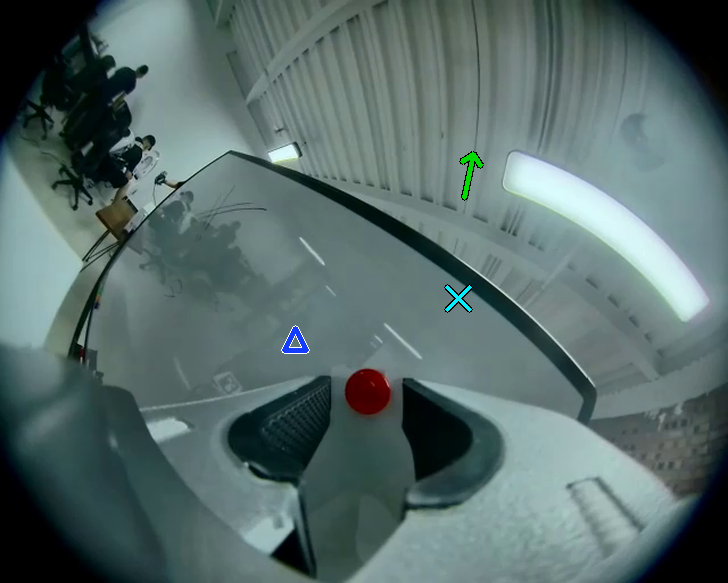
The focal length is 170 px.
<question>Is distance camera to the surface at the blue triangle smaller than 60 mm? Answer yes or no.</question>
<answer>No</answer>
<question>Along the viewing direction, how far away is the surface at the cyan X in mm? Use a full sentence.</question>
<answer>Along the camera's viewing axis, the surface at the cyan X is 125 mm out.</answer>
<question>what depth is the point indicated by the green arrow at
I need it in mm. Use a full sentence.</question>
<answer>From the lens, the point indicated by the green arrow is about 850 mm away.</answer>
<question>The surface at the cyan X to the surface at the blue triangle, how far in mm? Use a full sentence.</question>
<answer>The real-world distance between the surface at the cyan X and the surface at the blue triangle is approximately 131 mm.</answer>
